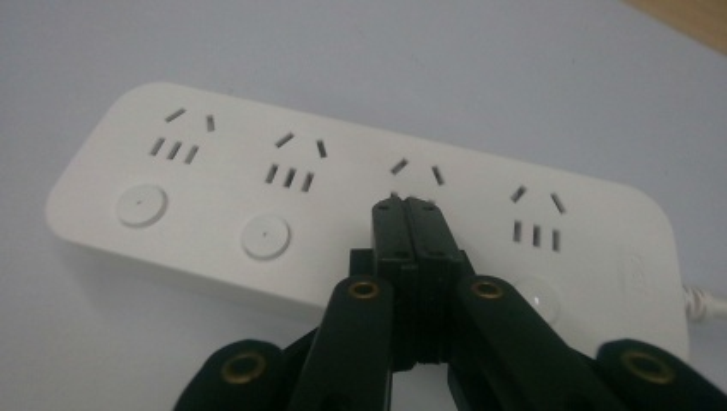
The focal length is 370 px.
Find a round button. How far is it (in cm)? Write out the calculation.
Pixel: (143, 201)
Edge pixels: (117, 206), (165, 206)
Size in the image = 165 − 117 = 48 px
True size ≈ 1.5 cm
Distance from the camera = focal length × true size ÷ size in the image = 370 × 1.5 ÷ 48 = 11.6 cm
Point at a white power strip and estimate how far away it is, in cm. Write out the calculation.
Pixel: (223, 187)
Edge pixels: (72, 162), (682, 297)
Size in the image = √((682 − 72)² + (297 − 162)²) = 625 px
True size ≈ 20.1 cm
Distance from the camera = focal length × true size ÷ size in the image = 370 × 20.1 ÷ 625 = 11.9 cm
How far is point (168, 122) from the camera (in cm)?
13.5
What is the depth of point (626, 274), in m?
0.116
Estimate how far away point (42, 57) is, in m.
0.188
